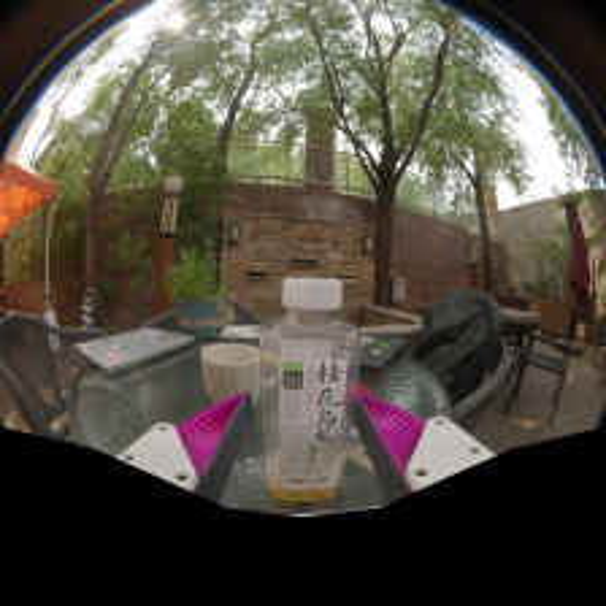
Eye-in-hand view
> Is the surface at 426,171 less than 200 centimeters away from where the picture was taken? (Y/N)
N
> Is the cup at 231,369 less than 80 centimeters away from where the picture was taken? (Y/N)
Y
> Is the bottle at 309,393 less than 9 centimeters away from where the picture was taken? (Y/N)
N
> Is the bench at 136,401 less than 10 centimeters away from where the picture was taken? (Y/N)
N
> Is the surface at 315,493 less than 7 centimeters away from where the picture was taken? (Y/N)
N
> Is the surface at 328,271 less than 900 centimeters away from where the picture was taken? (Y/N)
Y
